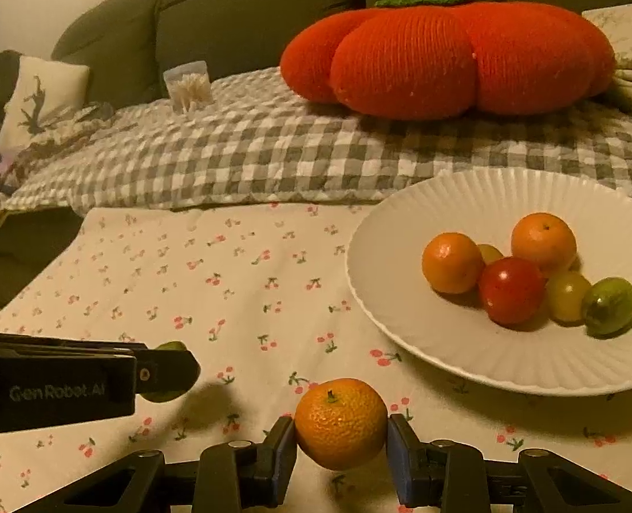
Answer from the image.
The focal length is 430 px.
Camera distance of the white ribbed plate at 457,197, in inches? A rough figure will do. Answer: About 12 in
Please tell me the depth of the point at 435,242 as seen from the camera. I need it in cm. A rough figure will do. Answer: About 23 cm
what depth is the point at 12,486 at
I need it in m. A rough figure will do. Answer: About 0.19 m
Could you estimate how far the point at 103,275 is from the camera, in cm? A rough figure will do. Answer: About 38 cm
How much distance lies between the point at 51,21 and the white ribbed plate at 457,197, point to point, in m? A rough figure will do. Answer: About 1.77 m
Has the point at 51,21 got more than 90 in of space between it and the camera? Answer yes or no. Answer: No
